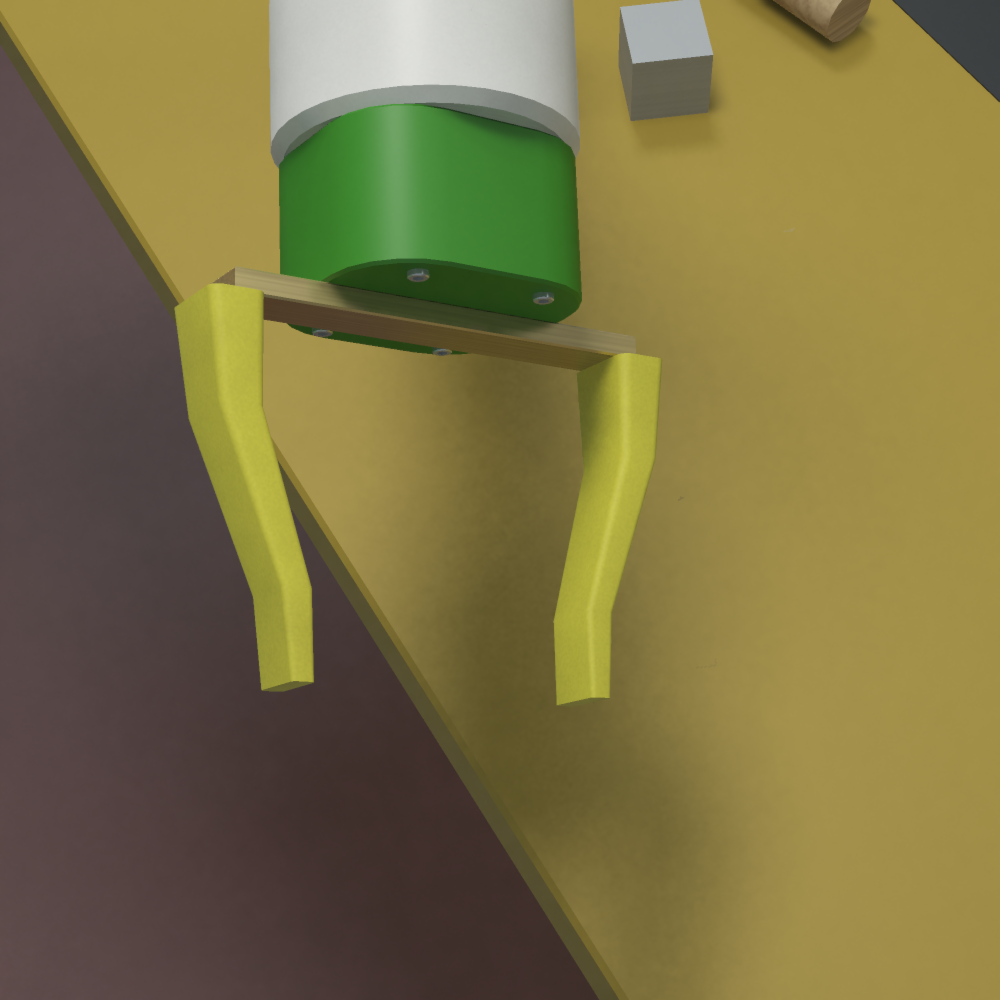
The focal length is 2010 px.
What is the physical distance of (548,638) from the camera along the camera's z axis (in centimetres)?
64.0

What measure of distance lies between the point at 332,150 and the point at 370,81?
1.8 centimetres

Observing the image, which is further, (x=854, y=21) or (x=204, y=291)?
(x=854, y=21)

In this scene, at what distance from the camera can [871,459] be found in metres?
0.675

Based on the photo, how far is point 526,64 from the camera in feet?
1.513

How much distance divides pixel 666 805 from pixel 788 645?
68 millimetres

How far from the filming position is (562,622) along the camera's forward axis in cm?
48.3

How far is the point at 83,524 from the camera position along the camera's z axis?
5.463 feet

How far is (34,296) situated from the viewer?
1.801 metres

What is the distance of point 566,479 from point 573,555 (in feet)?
0.605

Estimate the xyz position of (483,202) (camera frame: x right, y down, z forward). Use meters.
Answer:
(-0.004, -0.067, 0.455)

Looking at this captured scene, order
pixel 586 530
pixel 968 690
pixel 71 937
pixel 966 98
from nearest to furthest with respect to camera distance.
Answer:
pixel 586 530 < pixel 968 690 < pixel 966 98 < pixel 71 937

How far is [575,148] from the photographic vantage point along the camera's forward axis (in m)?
0.485

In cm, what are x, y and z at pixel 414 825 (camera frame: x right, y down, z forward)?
(-6.4, 24.4, 150.9)

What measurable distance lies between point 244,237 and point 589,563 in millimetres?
300

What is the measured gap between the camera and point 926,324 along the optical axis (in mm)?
706

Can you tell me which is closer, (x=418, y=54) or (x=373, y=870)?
(x=418, y=54)

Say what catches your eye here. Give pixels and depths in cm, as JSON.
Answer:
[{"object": "block", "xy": [665, 59], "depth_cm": 73.8}]
